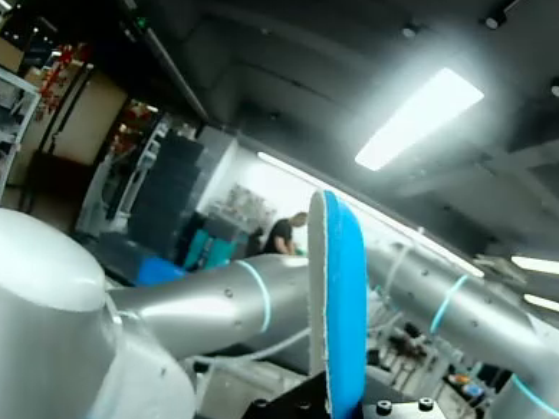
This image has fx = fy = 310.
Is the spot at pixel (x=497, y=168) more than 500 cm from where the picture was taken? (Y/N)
N
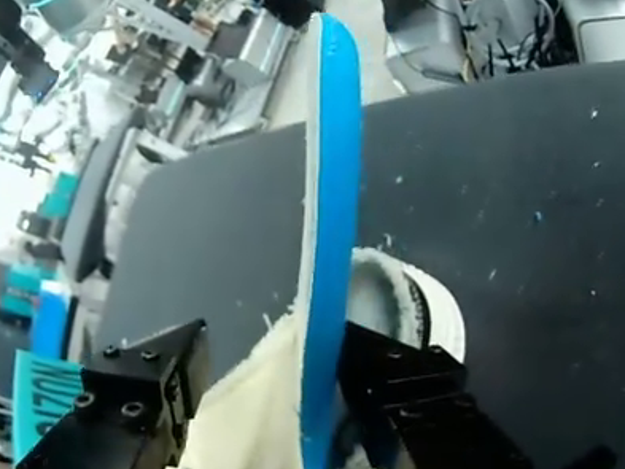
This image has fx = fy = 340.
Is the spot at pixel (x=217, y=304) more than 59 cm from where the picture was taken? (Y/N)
N
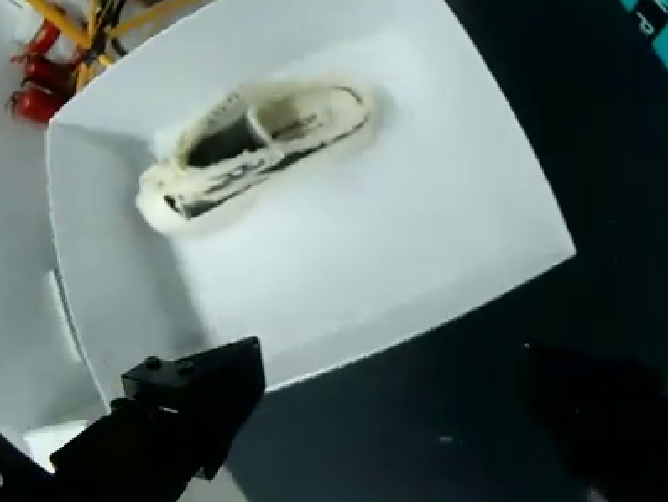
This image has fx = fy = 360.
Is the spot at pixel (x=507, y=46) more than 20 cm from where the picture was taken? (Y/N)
Y
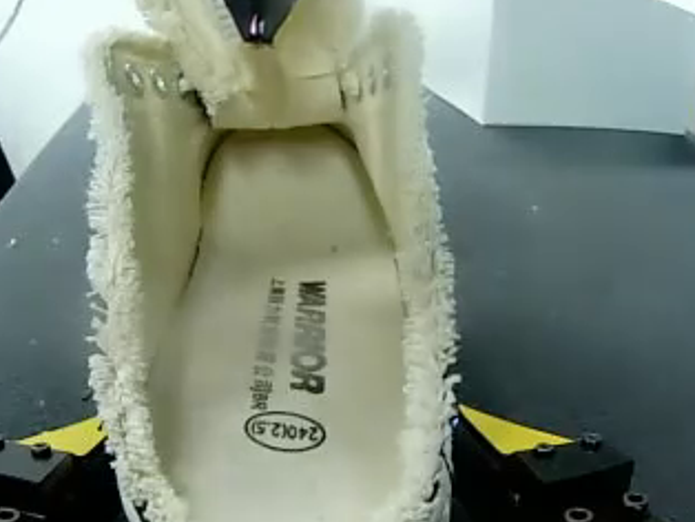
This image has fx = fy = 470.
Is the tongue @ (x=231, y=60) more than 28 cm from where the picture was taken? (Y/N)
N
